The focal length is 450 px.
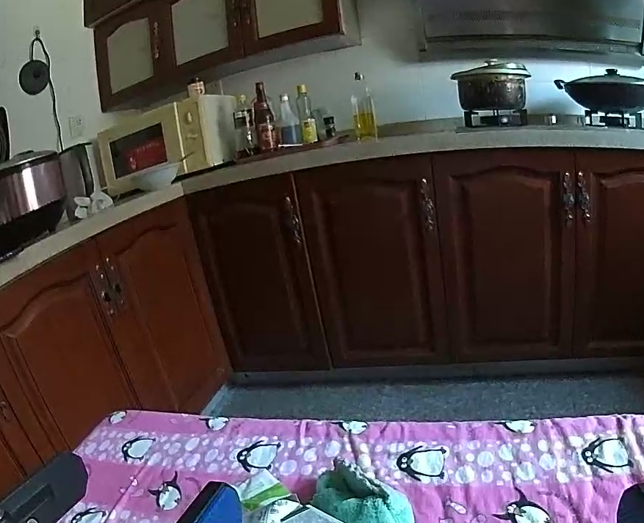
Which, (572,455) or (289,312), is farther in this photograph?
(289,312)

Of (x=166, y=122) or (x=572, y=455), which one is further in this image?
(x=166, y=122)

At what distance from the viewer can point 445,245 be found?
1.275 m

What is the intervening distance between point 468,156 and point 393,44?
2.456 ft

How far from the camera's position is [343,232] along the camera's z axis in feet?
4.430

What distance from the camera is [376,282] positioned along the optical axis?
54.03 inches

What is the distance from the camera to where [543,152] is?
1112 mm

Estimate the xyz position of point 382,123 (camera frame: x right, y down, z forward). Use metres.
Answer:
(0.213, -0.550, 1.730)

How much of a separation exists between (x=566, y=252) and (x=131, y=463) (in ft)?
3.907

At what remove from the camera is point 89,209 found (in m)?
1.211

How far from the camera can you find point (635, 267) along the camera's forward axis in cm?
111.1

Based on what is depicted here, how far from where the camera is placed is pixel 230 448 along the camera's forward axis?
505mm

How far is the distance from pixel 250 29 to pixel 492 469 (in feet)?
5.291

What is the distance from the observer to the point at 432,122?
1.582 metres

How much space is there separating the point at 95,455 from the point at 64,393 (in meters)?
0.473

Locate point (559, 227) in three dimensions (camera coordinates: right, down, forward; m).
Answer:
(0.654, -0.120, 1.155)

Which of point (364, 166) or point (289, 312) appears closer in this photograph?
point (364, 166)

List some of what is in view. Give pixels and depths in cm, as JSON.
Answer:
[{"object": "grey floor", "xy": [492, 393], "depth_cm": 129.3}, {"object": "green cloth", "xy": [371, 503], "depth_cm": 32.4}, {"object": "pink penguin-print cloth", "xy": [565, 448], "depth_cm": 37.5}]
